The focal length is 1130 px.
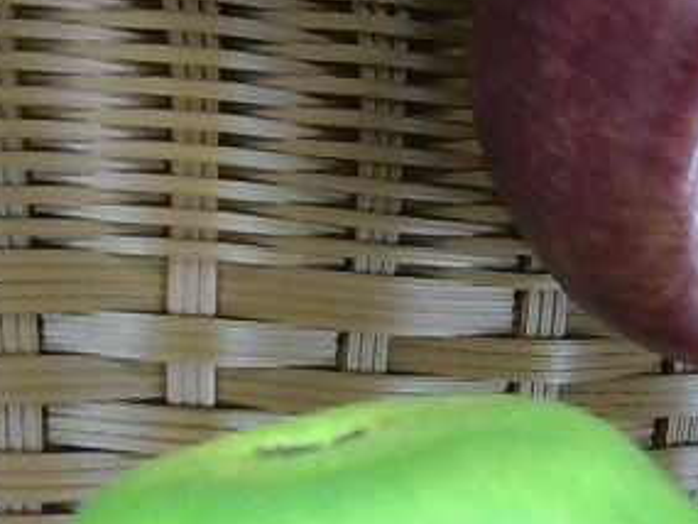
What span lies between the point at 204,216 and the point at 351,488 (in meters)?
0.076

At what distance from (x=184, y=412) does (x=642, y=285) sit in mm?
87

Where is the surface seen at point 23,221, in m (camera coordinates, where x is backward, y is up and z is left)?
(-0.193, 0.007, 0.056)

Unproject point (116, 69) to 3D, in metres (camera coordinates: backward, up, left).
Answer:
(-0.197, 0.034, 0.041)

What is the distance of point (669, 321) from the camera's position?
0.514 feet

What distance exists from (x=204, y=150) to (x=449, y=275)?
0.169 ft

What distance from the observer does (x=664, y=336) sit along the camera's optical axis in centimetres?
16.0

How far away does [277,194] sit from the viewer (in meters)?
0.204

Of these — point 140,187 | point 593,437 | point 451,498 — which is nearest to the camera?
point 451,498

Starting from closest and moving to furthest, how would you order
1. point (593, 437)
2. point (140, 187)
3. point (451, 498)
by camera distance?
point (451, 498)
point (593, 437)
point (140, 187)

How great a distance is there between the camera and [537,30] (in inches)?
6.29

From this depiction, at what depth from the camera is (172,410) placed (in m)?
0.202

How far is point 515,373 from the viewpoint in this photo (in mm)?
217

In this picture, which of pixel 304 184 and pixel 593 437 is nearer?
pixel 593 437

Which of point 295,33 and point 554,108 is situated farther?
point 295,33

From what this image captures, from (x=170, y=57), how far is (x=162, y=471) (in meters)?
0.078

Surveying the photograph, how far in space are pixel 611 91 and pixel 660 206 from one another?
1.6 centimetres

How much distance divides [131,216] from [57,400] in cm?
3.5

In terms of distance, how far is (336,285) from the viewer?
20.7cm

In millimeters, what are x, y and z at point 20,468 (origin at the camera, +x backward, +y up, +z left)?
(-195, -36, 57)

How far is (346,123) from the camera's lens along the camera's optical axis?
0.205m

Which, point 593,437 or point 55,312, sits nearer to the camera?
point 593,437

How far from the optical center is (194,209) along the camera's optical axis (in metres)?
0.199
